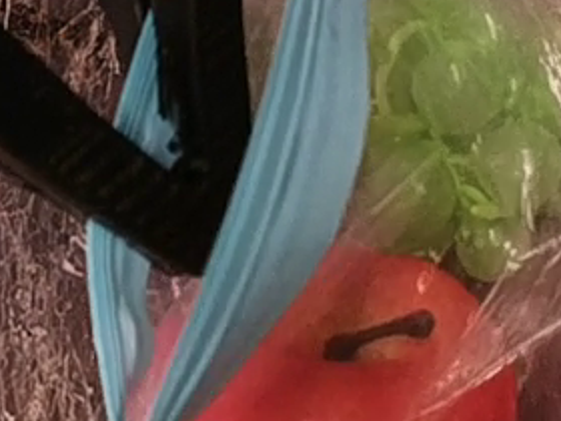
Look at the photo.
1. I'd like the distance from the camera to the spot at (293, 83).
8.7 centimeters, roughly.
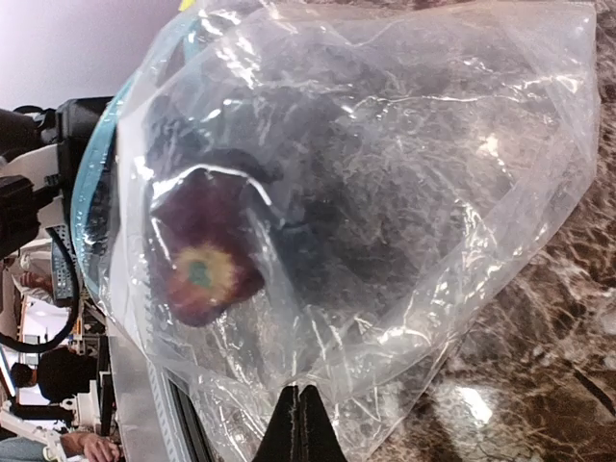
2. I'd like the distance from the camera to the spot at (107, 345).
71.1 centimeters, roughly.
